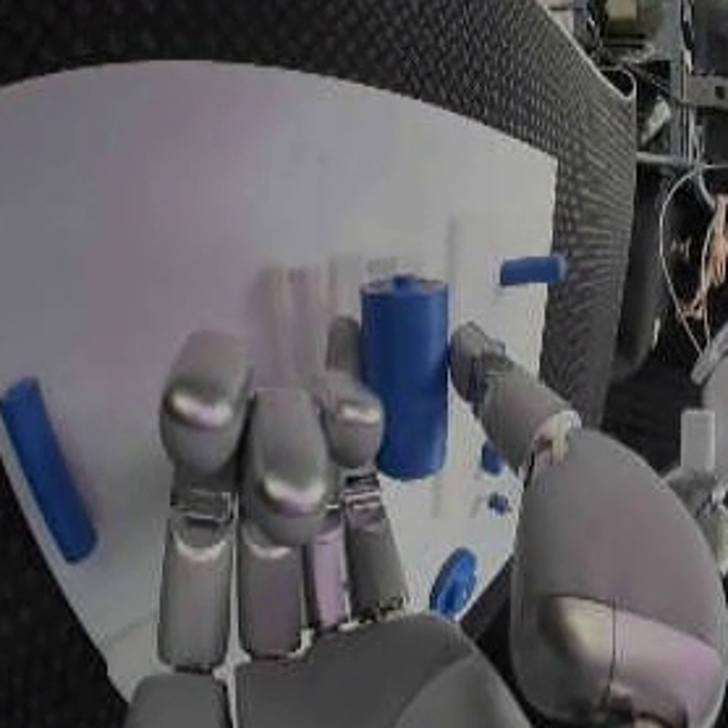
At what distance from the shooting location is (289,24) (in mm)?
126

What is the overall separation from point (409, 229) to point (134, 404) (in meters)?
0.147

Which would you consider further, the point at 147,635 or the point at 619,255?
the point at 619,255

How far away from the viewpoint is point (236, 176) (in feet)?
0.422

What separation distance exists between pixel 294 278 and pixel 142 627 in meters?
0.144

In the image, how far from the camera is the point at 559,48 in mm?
264

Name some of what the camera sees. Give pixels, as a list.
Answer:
- blue cylinder (409, 365)

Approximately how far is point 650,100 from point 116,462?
1.865 metres

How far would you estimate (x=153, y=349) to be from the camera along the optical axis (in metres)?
0.121

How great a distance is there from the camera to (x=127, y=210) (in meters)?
0.106

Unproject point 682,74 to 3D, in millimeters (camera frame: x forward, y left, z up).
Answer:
(678, -934, 766)

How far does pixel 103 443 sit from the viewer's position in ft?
0.367

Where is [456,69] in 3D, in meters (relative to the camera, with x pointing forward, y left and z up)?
(0.189, -0.052, 0.149)

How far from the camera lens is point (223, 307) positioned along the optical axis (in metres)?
0.136

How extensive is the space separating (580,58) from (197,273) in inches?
16.45

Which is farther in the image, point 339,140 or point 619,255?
point 619,255

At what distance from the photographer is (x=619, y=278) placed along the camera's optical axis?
52.5 cm

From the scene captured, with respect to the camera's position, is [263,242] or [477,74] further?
[477,74]
